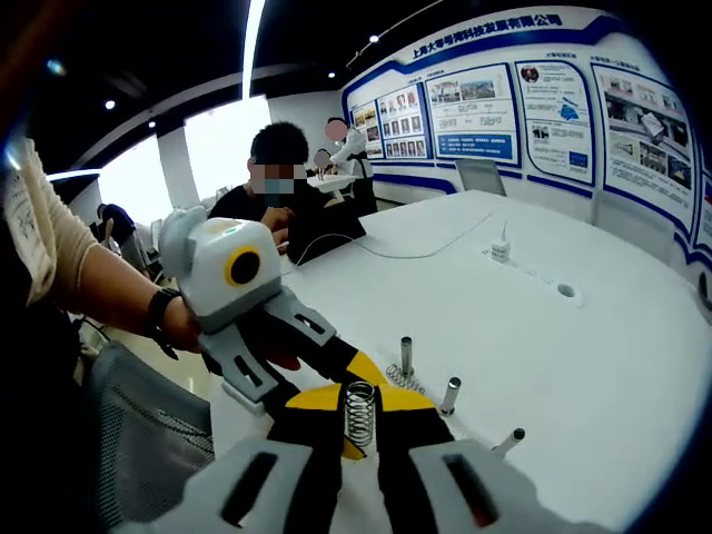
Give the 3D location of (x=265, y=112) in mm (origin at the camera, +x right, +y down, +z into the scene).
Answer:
(-1801, -3062, 3375)

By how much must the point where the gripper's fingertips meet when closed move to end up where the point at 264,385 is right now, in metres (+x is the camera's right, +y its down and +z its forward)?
(-0.063, 0.006, -0.002)

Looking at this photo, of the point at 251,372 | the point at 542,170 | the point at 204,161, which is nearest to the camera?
the point at 251,372

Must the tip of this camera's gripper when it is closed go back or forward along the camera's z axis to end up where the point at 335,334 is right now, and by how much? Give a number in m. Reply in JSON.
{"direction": "forward", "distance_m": 0.047}

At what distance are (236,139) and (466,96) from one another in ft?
12.434

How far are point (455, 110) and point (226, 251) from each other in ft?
9.212

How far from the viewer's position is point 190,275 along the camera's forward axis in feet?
0.395

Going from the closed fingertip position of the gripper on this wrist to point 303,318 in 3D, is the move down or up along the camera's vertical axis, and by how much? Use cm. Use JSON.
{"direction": "up", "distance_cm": 2.8}

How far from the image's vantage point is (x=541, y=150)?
4.464ft

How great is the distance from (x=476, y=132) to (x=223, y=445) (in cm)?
276.6

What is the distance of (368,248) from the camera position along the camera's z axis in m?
0.591

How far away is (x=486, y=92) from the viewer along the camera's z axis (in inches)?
59.33

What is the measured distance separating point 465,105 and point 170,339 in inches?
110.34

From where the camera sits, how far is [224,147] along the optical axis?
10.717 feet

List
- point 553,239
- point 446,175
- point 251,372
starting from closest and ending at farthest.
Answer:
1. point 251,372
2. point 553,239
3. point 446,175

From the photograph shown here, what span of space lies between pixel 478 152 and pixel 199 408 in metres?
2.734

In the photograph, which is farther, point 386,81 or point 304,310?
point 386,81

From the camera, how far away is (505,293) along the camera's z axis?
0.351 metres

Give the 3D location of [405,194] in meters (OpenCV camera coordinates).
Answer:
(0.710, -1.285, 3.520)

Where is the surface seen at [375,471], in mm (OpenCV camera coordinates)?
(14, 183, 162)

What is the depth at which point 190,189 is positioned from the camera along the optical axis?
3.265m

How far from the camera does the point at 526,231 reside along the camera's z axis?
21.74 inches

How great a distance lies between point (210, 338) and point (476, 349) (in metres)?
0.294

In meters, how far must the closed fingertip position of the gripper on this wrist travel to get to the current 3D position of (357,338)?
0.204

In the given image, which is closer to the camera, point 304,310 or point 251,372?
point 251,372

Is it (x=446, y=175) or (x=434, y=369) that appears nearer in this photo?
(x=434, y=369)

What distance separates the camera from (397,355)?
28.9 cm
